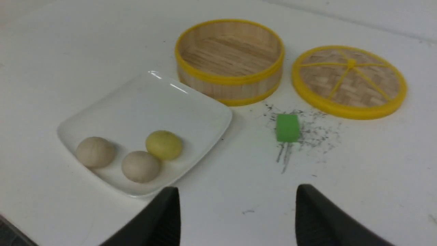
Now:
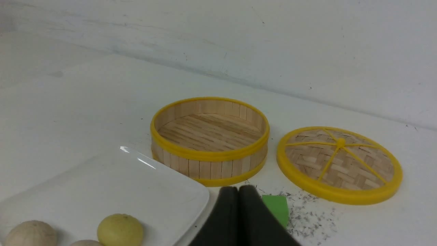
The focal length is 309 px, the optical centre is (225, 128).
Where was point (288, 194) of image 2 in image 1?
[300, 112]
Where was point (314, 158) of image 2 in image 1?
[325, 79]
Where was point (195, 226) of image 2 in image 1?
[221, 139]
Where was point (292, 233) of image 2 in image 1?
[302, 144]
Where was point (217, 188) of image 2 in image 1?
[238, 107]
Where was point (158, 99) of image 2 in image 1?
[176, 20]
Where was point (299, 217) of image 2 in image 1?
[309, 131]
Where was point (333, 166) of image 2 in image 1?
[342, 86]
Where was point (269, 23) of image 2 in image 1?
out of view
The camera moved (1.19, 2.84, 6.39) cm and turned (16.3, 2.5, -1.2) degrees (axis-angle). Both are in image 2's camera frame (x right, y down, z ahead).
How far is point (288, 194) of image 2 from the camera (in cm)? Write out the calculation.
Match in image 1: (300, 112)
Lens distortion: small
Corrected for the turn = (300, 112) rotated by (-16.3, -2.5, 1.2) degrees = (287, 202)
Parallax in y = 202 - 194 = 8 px, too small to triangulate
Depth by eye: about 50.3 cm
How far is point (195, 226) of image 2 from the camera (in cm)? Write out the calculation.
Match in image 1: (221, 139)
Lens distortion: small
Corrected for the turn = (221, 139) rotated by (-16.3, -2.5, 1.2) degrees = (206, 230)
Parallax in x = 206 - 195 = 11 px
Pixels from centre = 206 - 225 = -19 px
Depth = (focal length * move right - pixels from centre * move ahead) / parallax = (309 * 1.19 - (-19) * 6.39) / 11 = (367.71 - (-121.41)) / 11 = 489.12 / 11 = 44.5 cm
